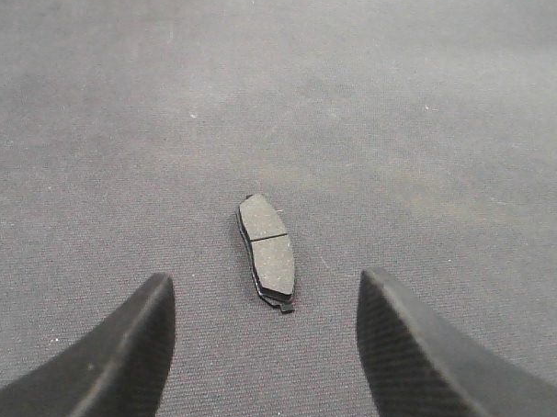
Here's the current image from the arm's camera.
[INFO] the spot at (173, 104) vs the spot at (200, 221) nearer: The spot at (200, 221)
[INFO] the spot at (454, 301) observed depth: 0.367 metres
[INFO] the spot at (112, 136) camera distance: 0.449 metres
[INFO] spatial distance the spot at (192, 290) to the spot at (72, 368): 0.276 metres
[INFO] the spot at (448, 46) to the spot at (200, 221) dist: 0.490 metres
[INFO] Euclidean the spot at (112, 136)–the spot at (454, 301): 0.349 metres
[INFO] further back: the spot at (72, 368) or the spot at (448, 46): The spot at (448, 46)
